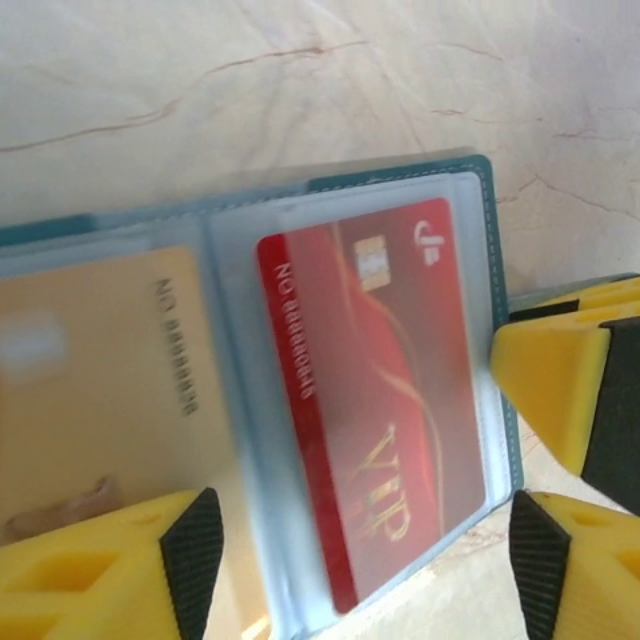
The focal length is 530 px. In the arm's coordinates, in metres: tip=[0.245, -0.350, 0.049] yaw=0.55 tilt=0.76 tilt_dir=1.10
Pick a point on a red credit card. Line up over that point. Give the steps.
Red credit card: at (376, 388)
Going straight down, the gripper lands at: (306, 486)
Offset right in the image ~ 0.017 m
Offset up in the image ~ 0.019 m
Image right, in the arm's axes = (cos(yaw), sin(yaw)) = (cos(0.55), sin(0.55)) = (0.853, 0.523)
Image up, in the arm's axes = (-sin(yaw), cos(yaw)) = (-0.523, 0.853)
Move = offset right * image right + offset up * image up = 0.017 * (0.853, 0.523) + 0.019 * (-0.523, 0.853) = (0.005, 0.025) m
New position = tip + move = (0.245, -0.350) + (0.005, 0.025) = (0.250, -0.325) m
Distance to move = sqrt(0.005**2 + 0.025**2) = 0.025 m
Lined up before the move (within 0.02 m)? 0.025 >= 0.02, so no
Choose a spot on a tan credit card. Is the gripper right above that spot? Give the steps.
Tan credit card: at (75, 388)
Going straight down, the gripper lands at: (306, 486)
Offset right in the image ~ -0.041 m
Offset up in the image ~ 0.026 m
Image right, in the arm's axes = (cos(yaw), sin(yaw)) = (cos(0.55), sin(0.55)) = (0.853, 0.523)
Image up, in the arm's axes = (-sin(yaw), cos(yaw)) = (-0.523, 0.853)
Move = offset right * image right + offset up * image up = -0.041 * (0.853, 0.523) + 0.026 * (-0.523, 0.853) = (-0.049, 0.001) m
New position = tip + move = (0.245, -0.350) + (-0.049, 0.001) = (0.196, -0.349) m
Distance to move = sqrt((-0.049)**2 + 0.001**2) = 0.049 m
Lined up (within 0.02 m)? 0.049 >= 0.02, so no
